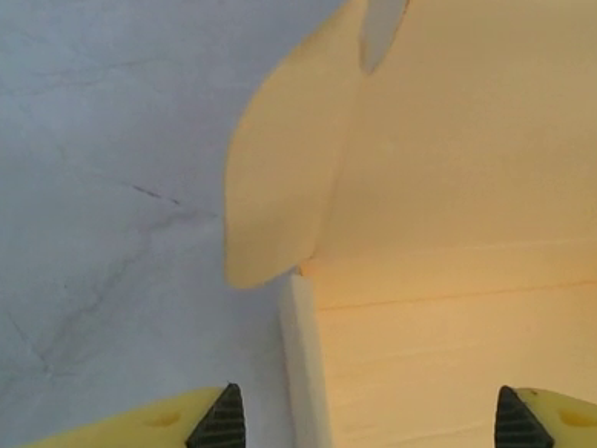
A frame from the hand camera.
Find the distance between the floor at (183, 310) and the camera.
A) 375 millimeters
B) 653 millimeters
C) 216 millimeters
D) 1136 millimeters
C

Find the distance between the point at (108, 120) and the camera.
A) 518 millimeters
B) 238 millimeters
B

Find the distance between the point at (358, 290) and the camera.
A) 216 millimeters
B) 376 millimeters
A

